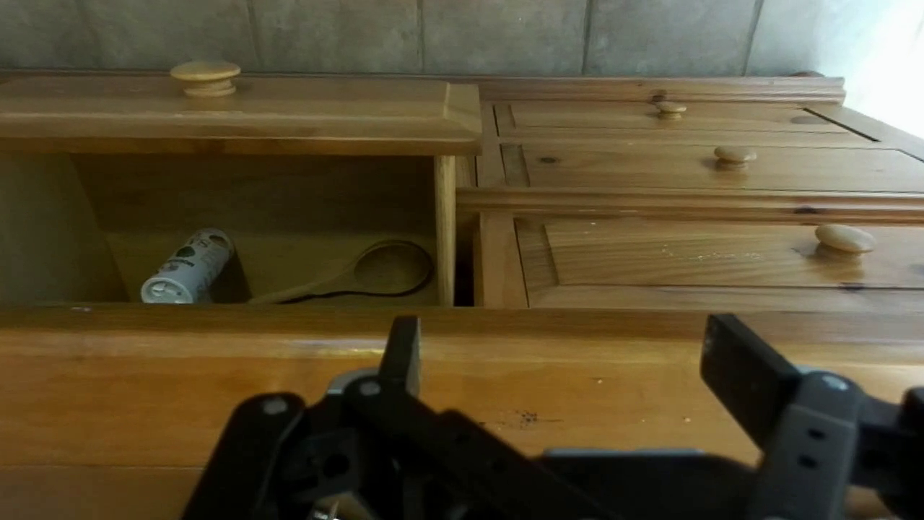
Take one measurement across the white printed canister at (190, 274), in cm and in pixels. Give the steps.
Physical size ≈ 4.4 cm
Edges: (171, 255), (209, 293)
Size in the image = √((209 − 171)² + (293 − 255)²) = 54 px
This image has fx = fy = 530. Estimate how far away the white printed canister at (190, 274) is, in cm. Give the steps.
Distance = focal length × physical size / size in the image = 530 × 4.4 / 54 = 43.2 cm
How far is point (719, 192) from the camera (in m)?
0.55
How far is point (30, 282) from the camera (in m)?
0.41
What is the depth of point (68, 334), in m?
0.26
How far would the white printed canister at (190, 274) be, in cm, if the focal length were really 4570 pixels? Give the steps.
Distance = focal length × physical size / size in the image = 4570 × 4.4 / 54 = 372.4 cm
